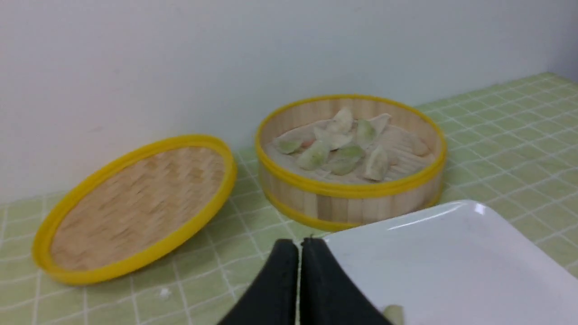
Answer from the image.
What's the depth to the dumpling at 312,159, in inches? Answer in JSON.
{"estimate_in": 22.2}
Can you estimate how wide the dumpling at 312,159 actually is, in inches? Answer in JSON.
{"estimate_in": 1.2}
